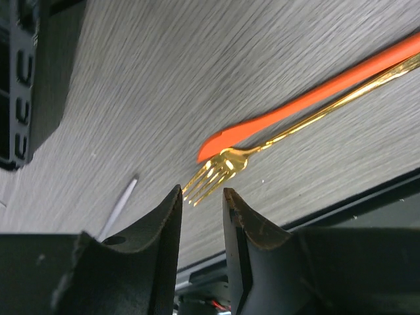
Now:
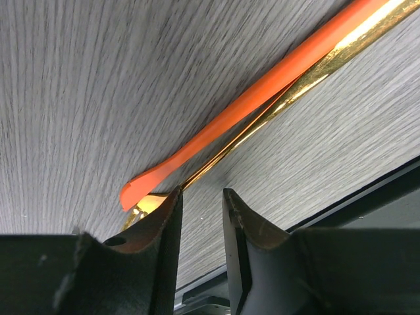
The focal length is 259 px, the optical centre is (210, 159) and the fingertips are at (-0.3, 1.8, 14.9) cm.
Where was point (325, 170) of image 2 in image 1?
[392, 147]
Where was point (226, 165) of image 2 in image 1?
[313, 128]
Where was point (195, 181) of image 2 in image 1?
[279, 140]
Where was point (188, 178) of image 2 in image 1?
[274, 137]
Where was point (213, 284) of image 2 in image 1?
[223, 266]
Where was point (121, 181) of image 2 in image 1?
[211, 130]
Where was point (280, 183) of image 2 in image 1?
[349, 153]
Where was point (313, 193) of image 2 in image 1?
[371, 169]
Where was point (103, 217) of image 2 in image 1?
[170, 167]
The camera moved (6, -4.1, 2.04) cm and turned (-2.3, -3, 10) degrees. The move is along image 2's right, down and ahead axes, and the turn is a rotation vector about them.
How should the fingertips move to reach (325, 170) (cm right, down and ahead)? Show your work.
Same point in image 1: (392, 147)
Lens distortion: small
Corrected for the turn = (392, 147) rotated by (2.3, 3, -10) degrees = (408, 102)
Disparity in x = 408 - 325 = 83 px
Pixels from centre = 408 - 210 = 198 px
Depth = (focal length · move right - pixels from centre · move ahead) / disparity = (259 · 6 - 198 · 2.04) / 83 = (1554 - 403.92) / 83 = 1150.08 / 83 = 13.9 cm
Right of the camera = (x - centre x) · depth / focal length = (325 - 210) · 13.9 / 259 = 6.2 cm
Down from the camera = (y - centre y) · depth / focal length = (170 - 159) · 13.9 / 259 = 0.6 cm
From the fingertips = (right, down, depth) - fingertips = (6.2, 0.6, 13.9) - (-0.3, 1.8, 14.9) = (6.5, -1.2, -1.0) cm
Would the fingertips close on that exact spot? no
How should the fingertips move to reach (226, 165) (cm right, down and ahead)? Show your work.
Same point in image 1: (313, 128)
Lens distortion: small
Corrected for the turn = (313, 128) rotated by (2.3, 3, -10) degrees = (322, 97)
Disparity in x = 322 - 226 = 96 px
Pixels from centre = 322 - 210 = 112 px
Depth = (focal length · move right - pixels from centre · move ahead) / disparity = (259 · 6 - 112 · 2.04) / 96 = (1554 - 228.48) / 96 = 1325.52 / 96 = 13.8 cm
Right of the camera = (x - centre x) · depth / focal length = (226 - 210) · 13.8 / 259 = 0.9 cm
Down from the camera = (y - centre y) · depth / focal length = (165 - 159) · 13.8 / 259 = 0.3 cm
From the fingertips = (right, down, depth) - fingertips = (0.9, 0.3, 13.8) - (-0.3, 1.8, 14.9) = (1.2, -1.5, -1.1) cm
Would the fingertips close on that exact spot? no
